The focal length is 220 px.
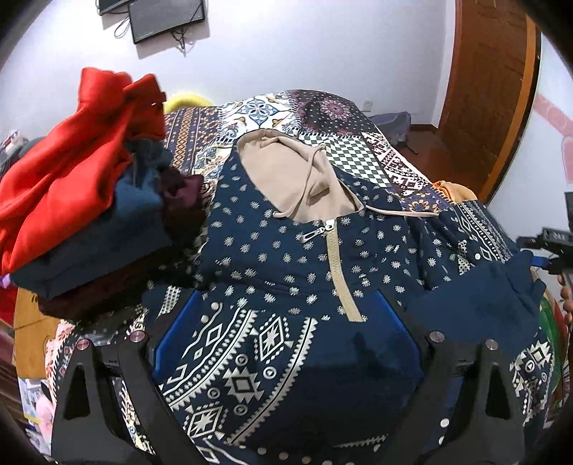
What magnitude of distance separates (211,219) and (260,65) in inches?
47.95

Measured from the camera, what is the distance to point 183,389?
150 millimetres

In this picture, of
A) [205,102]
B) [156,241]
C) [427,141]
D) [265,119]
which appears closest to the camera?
[156,241]

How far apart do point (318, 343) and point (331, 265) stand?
3.90 inches

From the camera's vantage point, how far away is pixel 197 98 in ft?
3.372

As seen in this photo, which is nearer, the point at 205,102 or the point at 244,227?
the point at 244,227

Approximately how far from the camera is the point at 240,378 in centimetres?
16.9

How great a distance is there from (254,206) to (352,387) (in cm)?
24.2

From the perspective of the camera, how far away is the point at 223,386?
0.161 meters

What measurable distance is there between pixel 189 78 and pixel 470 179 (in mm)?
2040

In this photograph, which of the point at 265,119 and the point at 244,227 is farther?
the point at 265,119

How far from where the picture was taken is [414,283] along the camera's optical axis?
23.3cm

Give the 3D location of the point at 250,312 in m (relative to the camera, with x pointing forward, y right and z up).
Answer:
(0.219, -0.039, -0.086)

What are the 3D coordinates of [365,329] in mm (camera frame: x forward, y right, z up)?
(203, 82, -103)

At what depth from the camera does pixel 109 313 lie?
22.1 cm

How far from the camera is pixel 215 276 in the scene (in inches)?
9.17

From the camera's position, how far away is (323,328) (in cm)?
20.8

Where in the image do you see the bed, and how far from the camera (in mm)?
[322,118], 537 mm

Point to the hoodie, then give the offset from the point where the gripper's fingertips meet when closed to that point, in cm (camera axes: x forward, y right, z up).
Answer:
(287, 258), offset (12.8, 0.0, 0.3)
